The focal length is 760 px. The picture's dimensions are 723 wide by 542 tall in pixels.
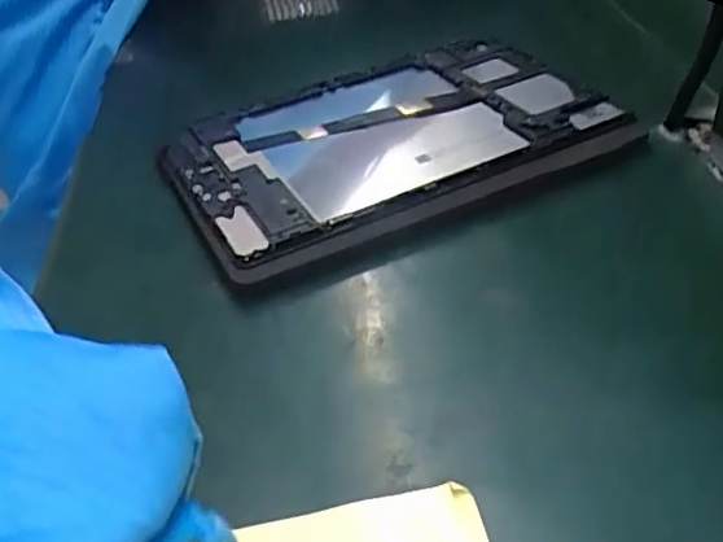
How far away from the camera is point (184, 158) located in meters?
0.431

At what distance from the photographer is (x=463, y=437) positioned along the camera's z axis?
0.277 metres

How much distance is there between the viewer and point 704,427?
0.913ft

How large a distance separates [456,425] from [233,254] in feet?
0.464

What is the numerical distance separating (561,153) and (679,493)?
0.673 ft

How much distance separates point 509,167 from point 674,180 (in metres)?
0.084

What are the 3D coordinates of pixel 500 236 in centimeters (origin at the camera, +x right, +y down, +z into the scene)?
(6.8, -1.7, 37.0)

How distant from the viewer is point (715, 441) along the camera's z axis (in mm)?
273

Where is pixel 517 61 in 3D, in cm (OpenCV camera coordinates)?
(9.7, -13.0, 46.8)

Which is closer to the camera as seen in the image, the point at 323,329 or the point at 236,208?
the point at 323,329

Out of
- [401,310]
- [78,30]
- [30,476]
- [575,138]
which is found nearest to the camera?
[30,476]

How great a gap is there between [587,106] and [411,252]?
0.152 m

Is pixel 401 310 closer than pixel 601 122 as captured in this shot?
Yes

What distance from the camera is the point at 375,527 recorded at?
0.262 m

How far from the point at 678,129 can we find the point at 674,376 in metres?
0.189

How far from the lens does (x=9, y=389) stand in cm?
20.2

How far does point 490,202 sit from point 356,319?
103 millimetres

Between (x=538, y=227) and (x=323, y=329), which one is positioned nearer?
(x=323, y=329)

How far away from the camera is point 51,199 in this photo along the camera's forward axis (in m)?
0.684

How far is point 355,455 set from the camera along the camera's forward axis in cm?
27.8

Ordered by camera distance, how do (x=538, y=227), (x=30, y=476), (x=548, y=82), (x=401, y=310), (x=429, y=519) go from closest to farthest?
(x=30, y=476) → (x=429, y=519) → (x=401, y=310) → (x=538, y=227) → (x=548, y=82)

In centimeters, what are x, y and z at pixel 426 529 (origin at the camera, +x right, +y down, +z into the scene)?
(2.3, 9.0, 26.2)

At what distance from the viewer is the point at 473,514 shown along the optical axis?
259 mm
